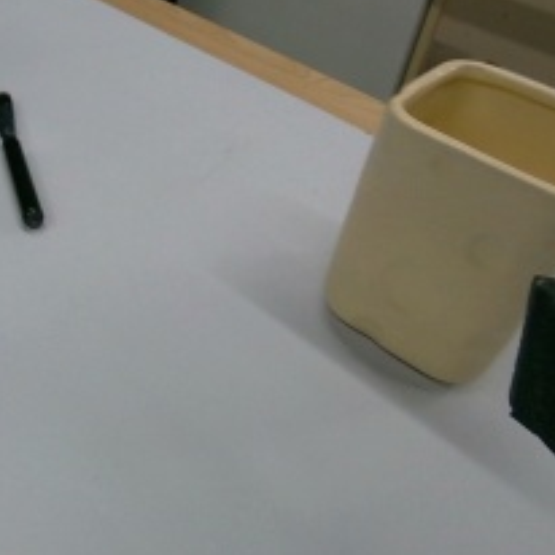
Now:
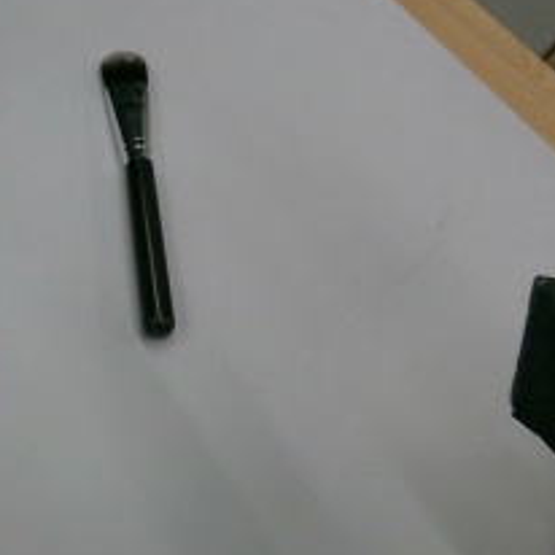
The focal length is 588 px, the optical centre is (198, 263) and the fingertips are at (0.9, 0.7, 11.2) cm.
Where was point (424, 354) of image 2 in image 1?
[227, 213]
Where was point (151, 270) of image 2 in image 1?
[24, 190]
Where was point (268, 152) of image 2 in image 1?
[103, 129]
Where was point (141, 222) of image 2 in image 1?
[16, 170]
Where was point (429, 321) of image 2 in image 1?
[229, 197]
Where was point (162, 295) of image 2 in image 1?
[33, 200]
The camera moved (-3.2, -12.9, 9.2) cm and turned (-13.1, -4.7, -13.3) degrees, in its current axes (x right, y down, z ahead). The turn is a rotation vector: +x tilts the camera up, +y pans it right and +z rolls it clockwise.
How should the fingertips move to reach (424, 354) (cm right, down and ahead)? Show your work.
In image 1: (227, 213)
Lens distortion: small
Without the rotation = (227, 213) rotated by (13.1, 4.7, 13.3) degrees = (305, 87)
Disparity in y = 87 − 354 = -267 px
Pixels from centre = 87 − 263 = -176 px
Depth = (focal length × move down − pixels from centre × move ahead) / disparity = (588 × (-12.9) − (-176) × 9.2) / (-267) = (-7585.2 − (-1619.2)) / (-267) = -5966 / (-267) = 22.3 cm
Right of the camera = (x − centre x) × depth / focal length = (424 − 198) × 22.3 / 588 = 8.6 cm
Down from the camera = (y − centre y) × depth / focal length = (354 − 263) × 22.3 / 588 = 3.5 cm
From the fingertips = (right, down, depth) − fingertips = (8.6, 3.5, 22.3) − (0.9, 0.7, 11.2) = (7.7, 2.8, 11.1) cm
Between the fingers? no
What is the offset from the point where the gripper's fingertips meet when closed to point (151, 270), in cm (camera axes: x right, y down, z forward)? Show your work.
In image 1: (24, 190)
Lens distortion: small
Without the rotation = (24, 190) rotated by (13.1, 4.7, 13.3) degrees = (104, 16)
Disparity in y = 16 − 270 = -254 px
Pixels from centre = 16 − 263 = -247 px
Depth = (focal length × move down − pixels from centre × move ahead) / disparity = (588 × (-12.9) − (-247) × 9.2) / (-254) = (-7585.2 − (-2272.4)) / (-254) = -5312.8 / (-254) = 20.9 cm
Right of the camera = (x − centre x) × depth / focal length = (151 − 198) × 20.9 / 588 = -1.7 cm
Down from the camera = (y − centre y) × depth / focal length = (270 − 263) × 20.9 / 588 = 0.2 cm
From the fingertips = (right, down, depth) − fingertips = (-1.7, 0.2, 20.9) − (0.9, 0.7, 11.2) = (-2.6, -0.5, 9.7) cm
Between the fingers? no
